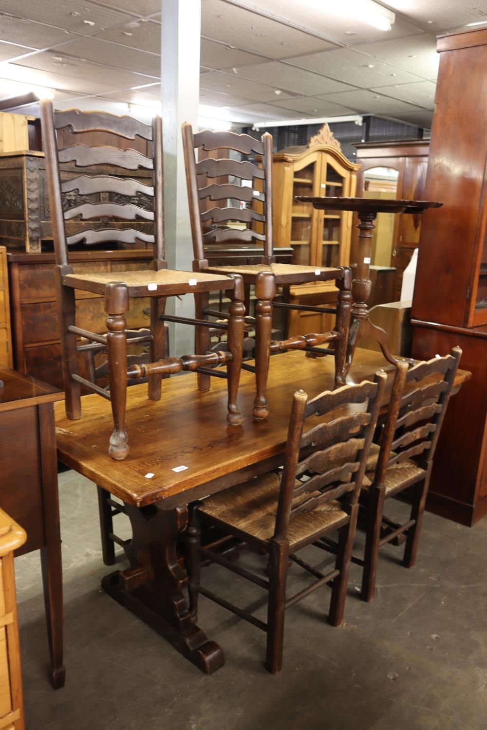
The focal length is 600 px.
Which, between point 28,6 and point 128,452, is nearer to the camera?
point 128,452

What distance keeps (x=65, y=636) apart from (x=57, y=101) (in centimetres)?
801

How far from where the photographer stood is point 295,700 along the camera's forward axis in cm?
172

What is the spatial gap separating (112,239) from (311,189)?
10.0ft

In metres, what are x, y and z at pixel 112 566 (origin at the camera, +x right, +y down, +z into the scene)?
(-0.51, 0.79, 2.35)

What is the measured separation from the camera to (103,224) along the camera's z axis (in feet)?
10.6

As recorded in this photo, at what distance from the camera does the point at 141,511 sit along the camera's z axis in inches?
74.9

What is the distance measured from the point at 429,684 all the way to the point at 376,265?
17.7ft

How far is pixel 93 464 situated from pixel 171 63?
200 cm

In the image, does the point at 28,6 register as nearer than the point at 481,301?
No

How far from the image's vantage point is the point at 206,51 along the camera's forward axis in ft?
17.5

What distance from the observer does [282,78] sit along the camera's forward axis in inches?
246

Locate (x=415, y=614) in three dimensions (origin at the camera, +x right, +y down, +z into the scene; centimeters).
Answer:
(61, 88, 212)

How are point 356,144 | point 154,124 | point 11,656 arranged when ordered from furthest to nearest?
point 356,144 > point 154,124 > point 11,656

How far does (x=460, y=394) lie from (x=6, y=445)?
6.66ft

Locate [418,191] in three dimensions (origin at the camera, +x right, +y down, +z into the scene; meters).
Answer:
(1.63, -1.62, 5.62)

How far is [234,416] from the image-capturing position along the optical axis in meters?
1.93

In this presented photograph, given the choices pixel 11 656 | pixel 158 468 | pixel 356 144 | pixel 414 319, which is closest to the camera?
pixel 11 656

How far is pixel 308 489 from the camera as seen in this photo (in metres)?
1.68

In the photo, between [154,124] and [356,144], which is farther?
[356,144]

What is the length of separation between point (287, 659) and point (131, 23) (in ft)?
15.0

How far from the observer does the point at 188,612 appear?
191 centimetres

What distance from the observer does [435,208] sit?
9.07 feet
